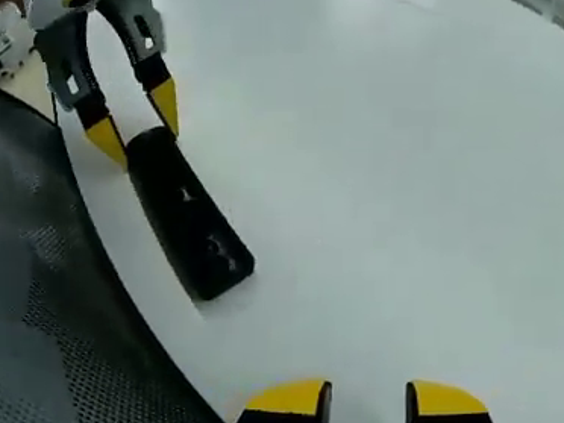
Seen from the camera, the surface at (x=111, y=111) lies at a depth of 289 mm.
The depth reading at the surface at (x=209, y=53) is 339 mm.
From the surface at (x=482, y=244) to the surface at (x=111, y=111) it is 354 mm.
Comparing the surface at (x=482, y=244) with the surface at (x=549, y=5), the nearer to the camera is the surface at (x=482, y=244).
